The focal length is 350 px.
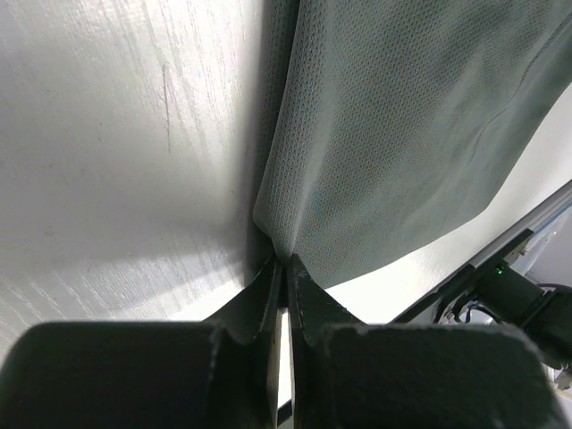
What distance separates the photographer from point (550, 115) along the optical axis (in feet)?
0.896

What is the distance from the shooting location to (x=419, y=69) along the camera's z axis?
14.0 centimetres

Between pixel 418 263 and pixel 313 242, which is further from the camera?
pixel 418 263

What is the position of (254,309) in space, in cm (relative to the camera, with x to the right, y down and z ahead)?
(-0.7, 2.2, 8.7)

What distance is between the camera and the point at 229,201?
0.412ft

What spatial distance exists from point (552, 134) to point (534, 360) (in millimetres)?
362

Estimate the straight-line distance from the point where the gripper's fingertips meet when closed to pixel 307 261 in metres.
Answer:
0.023

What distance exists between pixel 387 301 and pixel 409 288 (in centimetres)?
3.2

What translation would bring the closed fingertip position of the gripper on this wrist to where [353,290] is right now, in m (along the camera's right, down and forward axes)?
(0.050, 0.031, 0.090)

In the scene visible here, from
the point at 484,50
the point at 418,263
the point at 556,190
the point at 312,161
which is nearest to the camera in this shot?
the point at 312,161

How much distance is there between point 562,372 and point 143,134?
18.94 inches

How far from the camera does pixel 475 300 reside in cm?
45.5

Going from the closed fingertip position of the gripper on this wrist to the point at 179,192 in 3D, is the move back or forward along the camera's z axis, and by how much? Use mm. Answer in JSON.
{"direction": "back", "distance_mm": 39}

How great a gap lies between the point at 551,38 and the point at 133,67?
216 millimetres

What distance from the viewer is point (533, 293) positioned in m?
0.423

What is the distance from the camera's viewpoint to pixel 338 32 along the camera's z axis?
0.109 metres

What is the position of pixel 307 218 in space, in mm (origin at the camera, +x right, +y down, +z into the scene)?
(11, -1, 151)

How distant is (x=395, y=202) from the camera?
0.185m

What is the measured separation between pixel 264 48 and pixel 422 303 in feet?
1.166

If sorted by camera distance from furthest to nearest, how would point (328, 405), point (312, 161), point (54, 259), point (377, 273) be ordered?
point (377, 273) > point (312, 161) > point (54, 259) > point (328, 405)

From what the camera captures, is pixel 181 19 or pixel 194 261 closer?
pixel 181 19

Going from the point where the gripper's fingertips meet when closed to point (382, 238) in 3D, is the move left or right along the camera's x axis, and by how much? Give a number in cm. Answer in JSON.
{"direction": "right", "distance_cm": 5.8}

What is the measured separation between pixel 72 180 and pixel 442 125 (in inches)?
6.21

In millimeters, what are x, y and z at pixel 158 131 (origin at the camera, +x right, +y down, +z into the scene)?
(-33, -24, 95)

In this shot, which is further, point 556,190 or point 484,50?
point 556,190

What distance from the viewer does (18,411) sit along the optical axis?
0.030 m

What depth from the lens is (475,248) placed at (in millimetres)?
390
